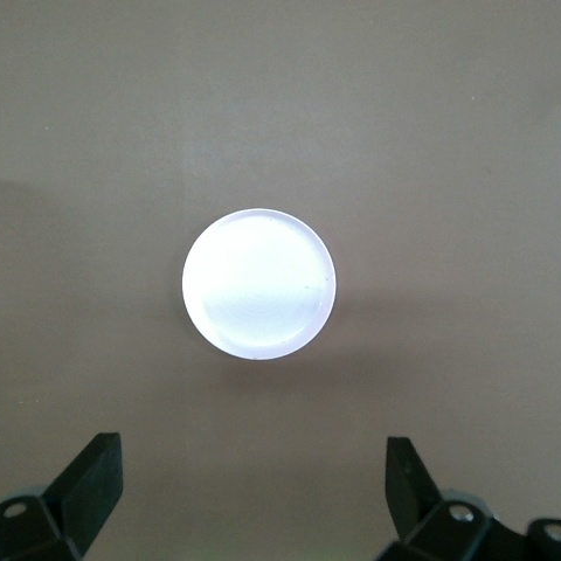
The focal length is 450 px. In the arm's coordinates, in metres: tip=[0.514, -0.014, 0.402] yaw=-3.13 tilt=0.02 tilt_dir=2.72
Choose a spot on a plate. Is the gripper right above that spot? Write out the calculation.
Plate: pixel (257, 279)
Where the gripper would land: (270, 290)
Offset right in the image ≈ -0.015 m
Offset up in the image ≈ 0.013 m
Image right, in the arm's axes = (cos(yaw), sin(yaw)) = (cos(-3.13), sin(-3.13)) = (-1.000, -0.012)
Image up, in the arm's axes = (-sin(yaw), cos(yaw)) = (0.012, -1.000)
Move = offset right × image right + offset up × image up = -0.015 × (-1.000, -0.012) + 0.013 × (0.012, -1.000) = (0.015, -0.013) m
Target = tip + move = (0.514, -0.014) + (0.015, -0.013) = (0.529, -0.027) m
Length of the move = √(0.015² + (-0.013)²) = 0.01985 m
Lined up (within 0.02 m)? 0.01985 < 0.02, so yes
